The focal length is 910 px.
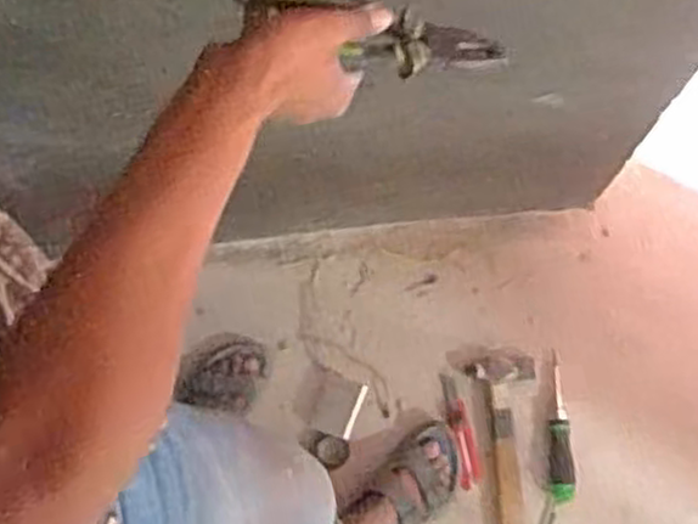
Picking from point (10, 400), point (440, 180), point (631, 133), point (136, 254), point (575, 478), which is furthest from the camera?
point (575, 478)

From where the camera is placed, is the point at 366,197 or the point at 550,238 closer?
the point at 366,197

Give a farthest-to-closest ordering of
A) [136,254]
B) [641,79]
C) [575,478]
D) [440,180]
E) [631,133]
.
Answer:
[575,478] > [440,180] > [631,133] > [641,79] > [136,254]

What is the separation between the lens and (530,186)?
1243 mm

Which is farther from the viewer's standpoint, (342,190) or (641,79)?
(342,190)

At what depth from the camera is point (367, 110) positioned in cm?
96.3

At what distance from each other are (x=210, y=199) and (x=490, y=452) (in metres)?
1.032

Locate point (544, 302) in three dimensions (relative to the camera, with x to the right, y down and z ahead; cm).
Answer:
(31.9, 6.5, 147.6)

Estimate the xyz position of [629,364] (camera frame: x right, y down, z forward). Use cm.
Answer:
(45.1, 16.4, 145.0)

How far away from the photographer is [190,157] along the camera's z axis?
49.5 centimetres

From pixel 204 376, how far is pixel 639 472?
700 mm

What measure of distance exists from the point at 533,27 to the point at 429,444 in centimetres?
79.2

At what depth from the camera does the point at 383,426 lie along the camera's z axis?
1.435 meters

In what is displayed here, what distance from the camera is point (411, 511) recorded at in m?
1.366

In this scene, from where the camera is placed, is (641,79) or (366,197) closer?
(641,79)

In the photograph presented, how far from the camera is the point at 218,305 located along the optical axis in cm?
150.1

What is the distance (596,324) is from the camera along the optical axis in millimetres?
1461

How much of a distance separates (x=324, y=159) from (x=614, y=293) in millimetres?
606

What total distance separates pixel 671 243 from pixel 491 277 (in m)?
0.297

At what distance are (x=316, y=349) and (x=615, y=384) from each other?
0.483 meters

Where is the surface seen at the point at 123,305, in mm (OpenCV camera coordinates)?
(-108, 21, 445)

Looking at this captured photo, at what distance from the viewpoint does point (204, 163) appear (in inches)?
19.46

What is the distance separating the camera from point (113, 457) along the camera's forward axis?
408 mm
